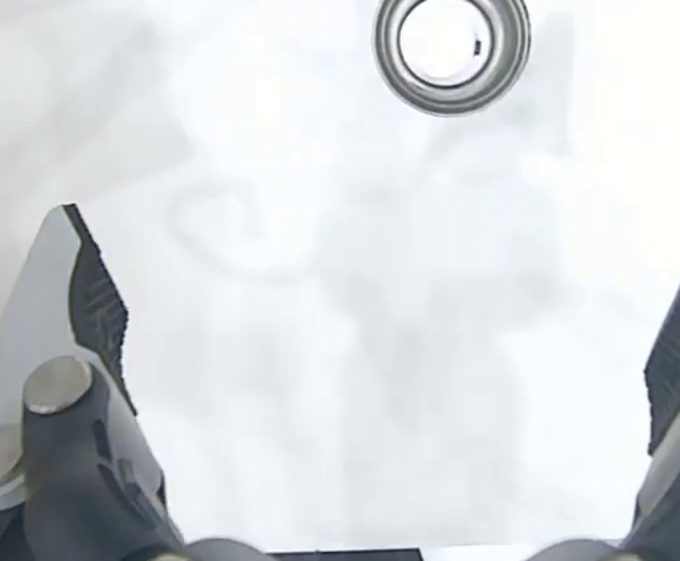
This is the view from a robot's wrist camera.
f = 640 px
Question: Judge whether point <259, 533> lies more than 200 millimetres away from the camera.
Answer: Yes

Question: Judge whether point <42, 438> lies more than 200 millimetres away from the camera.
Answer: No

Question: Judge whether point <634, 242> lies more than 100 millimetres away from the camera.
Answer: Yes

